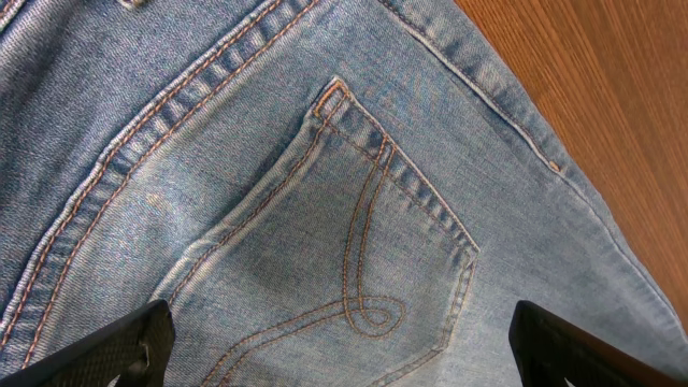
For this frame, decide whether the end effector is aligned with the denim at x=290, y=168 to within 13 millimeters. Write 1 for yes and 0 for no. 0
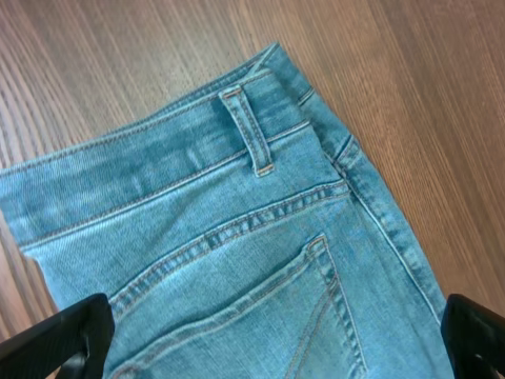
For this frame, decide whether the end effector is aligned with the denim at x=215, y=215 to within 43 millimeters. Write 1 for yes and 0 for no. 0
